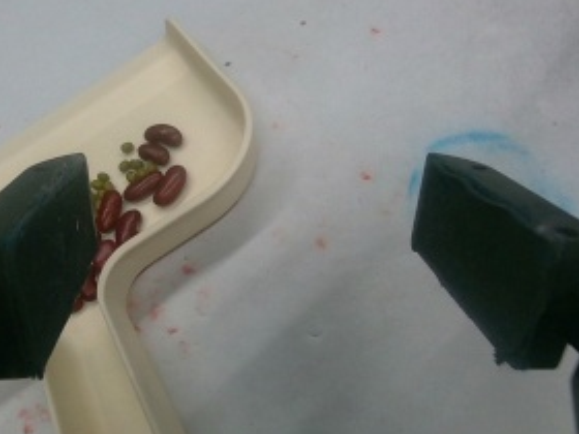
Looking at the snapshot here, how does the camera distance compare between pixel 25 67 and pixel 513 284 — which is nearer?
pixel 513 284

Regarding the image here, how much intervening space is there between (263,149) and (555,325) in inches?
4.54

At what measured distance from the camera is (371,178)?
15.9 centimetres

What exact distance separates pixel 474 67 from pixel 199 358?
0.470ft

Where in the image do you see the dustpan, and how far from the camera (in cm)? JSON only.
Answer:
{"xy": [207, 81], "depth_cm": 18.5}

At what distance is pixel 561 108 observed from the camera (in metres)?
0.161

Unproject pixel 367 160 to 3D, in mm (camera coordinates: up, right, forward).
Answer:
(20, 27, 162)

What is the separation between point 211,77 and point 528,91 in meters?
0.115

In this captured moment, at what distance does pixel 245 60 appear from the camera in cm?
19.6

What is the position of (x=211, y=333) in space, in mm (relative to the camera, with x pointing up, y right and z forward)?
(-37, -25, 140)

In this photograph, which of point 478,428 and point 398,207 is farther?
point 398,207

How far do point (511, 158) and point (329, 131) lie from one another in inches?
2.37

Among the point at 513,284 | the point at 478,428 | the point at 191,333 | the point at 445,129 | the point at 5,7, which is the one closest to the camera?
the point at 513,284

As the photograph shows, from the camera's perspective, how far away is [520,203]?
83 millimetres

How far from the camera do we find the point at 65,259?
86 mm

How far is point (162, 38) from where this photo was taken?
0.212m

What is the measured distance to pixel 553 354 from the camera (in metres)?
0.082

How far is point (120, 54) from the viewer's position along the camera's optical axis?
0.212 metres
